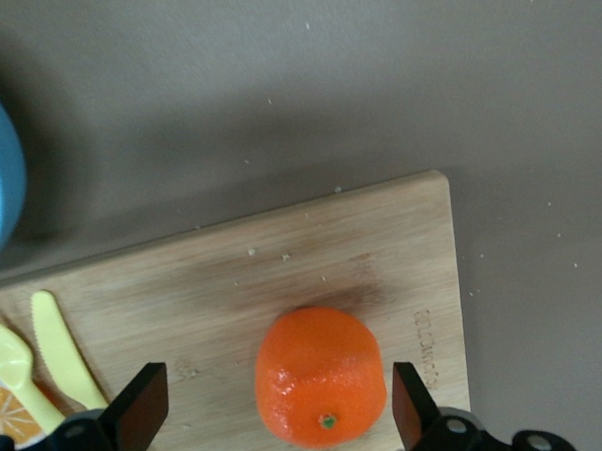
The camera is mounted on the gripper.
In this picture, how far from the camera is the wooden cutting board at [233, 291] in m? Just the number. 0.221
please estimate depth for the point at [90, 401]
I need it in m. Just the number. 0.237
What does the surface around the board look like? Plain grey with small white specks
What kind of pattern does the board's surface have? Light wood grain
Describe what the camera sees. An orange citrus fruit sits on a wooden board between two dark gripper fingers, with yellow-green plastic utensils to the left and part of a blue object at the left edge.
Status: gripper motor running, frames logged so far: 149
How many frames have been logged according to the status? 149 frames
